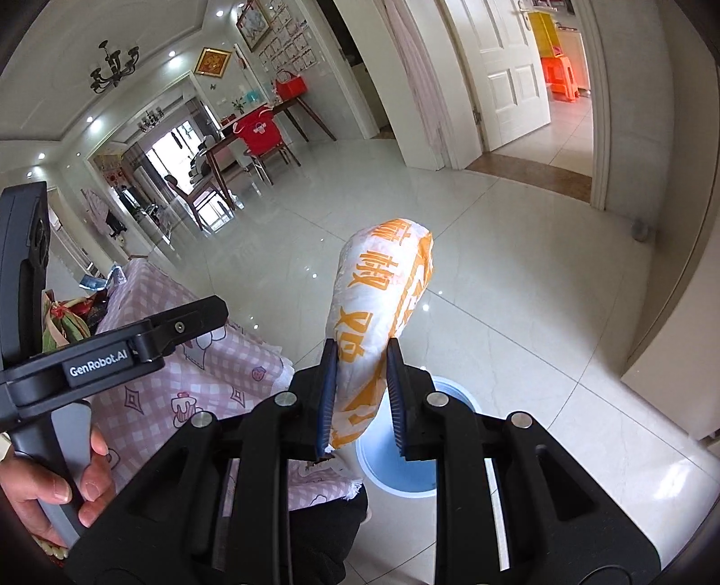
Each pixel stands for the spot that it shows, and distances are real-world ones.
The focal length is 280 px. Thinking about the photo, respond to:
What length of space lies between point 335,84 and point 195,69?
2765mm

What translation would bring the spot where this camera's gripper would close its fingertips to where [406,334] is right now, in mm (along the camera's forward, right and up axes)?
(758, 143, -150)

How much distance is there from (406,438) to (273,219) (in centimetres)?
210.2

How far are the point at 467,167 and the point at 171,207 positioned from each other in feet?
16.05

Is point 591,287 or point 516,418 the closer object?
point 516,418

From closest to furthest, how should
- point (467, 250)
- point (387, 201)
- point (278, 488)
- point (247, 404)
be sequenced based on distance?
point (278, 488) < point (247, 404) < point (467, 250) < point (387, 201)

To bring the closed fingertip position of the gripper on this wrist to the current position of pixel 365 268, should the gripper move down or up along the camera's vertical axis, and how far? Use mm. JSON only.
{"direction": "up", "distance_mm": 40}

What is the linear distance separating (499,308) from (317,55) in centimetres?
263.9

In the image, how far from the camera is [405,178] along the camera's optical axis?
1.63m

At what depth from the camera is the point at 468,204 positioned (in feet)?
4.01

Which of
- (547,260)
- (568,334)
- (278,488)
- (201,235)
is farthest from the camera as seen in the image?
(201,235)

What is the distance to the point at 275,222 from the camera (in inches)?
76.59

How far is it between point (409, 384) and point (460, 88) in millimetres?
1632

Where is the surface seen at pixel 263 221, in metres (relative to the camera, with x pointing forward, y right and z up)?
(2.043, -0.764, 0.434)

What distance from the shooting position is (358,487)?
0.43m

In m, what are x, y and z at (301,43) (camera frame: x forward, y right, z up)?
(1.961, -0.595, 2.298)

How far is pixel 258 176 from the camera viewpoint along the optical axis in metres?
3.22

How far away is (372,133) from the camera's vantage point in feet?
8.21

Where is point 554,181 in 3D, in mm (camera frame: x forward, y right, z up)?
(1094, 970, 483)

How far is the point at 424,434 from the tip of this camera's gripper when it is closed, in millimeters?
66

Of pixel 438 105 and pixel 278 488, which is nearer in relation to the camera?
pixel 278 488

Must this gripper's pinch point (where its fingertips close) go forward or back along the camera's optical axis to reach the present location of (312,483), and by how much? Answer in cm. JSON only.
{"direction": "forward", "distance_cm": 24.2}

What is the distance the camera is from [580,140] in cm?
125.3

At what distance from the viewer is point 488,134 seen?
1.42 m

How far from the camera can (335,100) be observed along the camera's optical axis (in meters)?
2.37

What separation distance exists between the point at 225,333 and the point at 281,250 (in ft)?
4.22

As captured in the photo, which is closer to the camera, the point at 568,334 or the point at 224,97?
the point at 568,334
